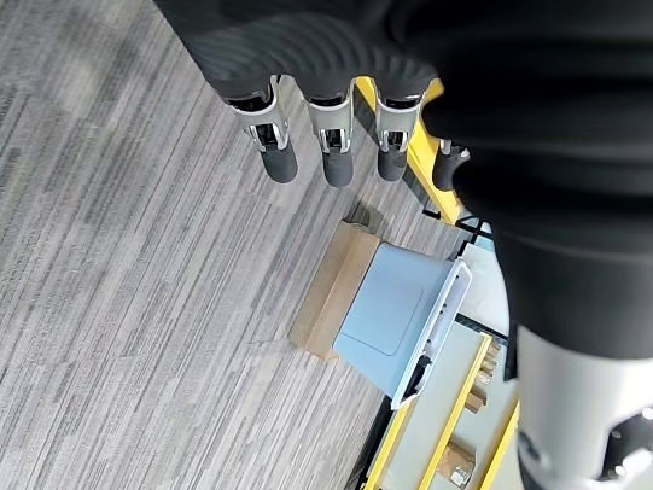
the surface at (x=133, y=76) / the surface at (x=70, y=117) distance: 10 cm
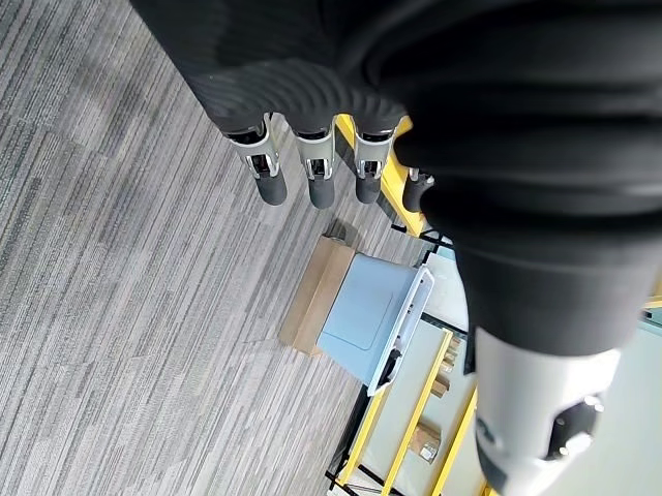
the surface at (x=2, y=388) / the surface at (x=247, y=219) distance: 53 cm
